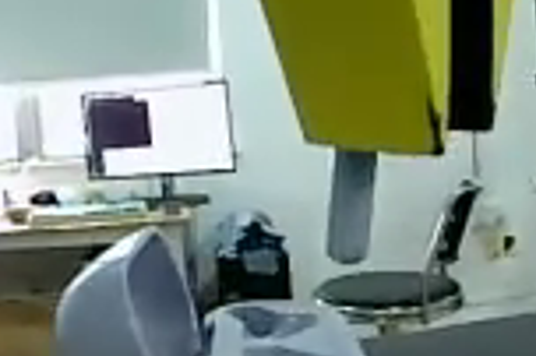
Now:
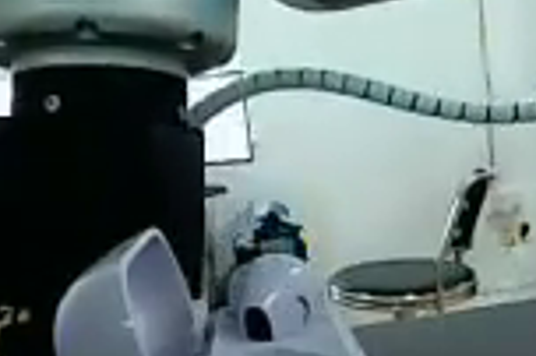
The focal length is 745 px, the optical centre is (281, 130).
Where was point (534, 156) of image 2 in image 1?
[518, 170]
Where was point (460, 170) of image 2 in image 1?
[446, 183]
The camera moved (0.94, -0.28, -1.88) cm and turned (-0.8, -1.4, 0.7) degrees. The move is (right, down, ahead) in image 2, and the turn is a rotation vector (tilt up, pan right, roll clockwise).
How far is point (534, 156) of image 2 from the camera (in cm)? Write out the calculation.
Same point in image 1: (518, 170)
Lens distortion: too large to triangulate
Estimated depth ~ 305.0 cm
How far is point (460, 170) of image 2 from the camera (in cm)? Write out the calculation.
Same point in image 1: (446, 183)
Lens distortion: small
Without the rotation = (446, 183) rotated by (0.8, 1.4, -0.7) degrees = (466, 171)
Shift in x = 466 - 460 = 6 px, too small to triangulate
Estimated depth ~ 302.0 cm
